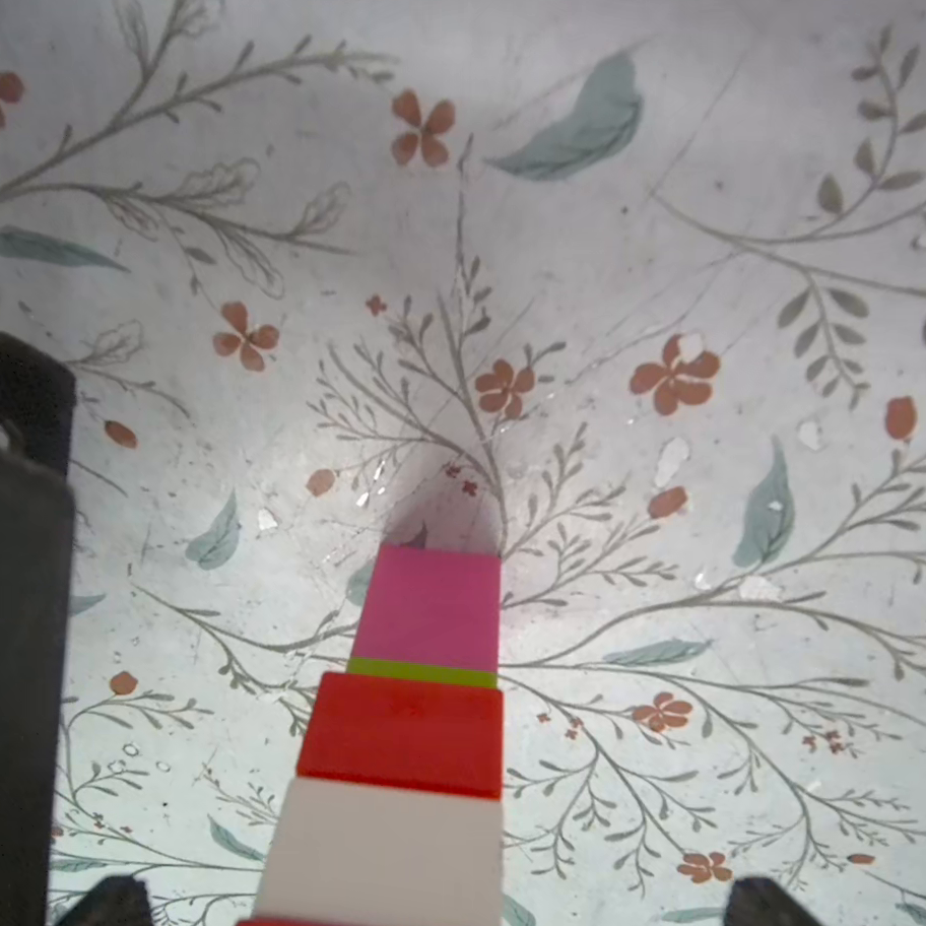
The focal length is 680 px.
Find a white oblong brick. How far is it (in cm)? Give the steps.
Location: (384, 856)
Edges: (271, 844), (501, 874)
Apparent size = sqrt((501 - 271)**2 + (874 - 844)**2) = 232 px
True size ~ 3.2 cm
Depth = focal length * true size / apparent size = 680 * 3.2 / 232 = 9.4 cm
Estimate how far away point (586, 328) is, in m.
0.143
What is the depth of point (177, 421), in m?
0.164
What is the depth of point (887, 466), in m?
0.152
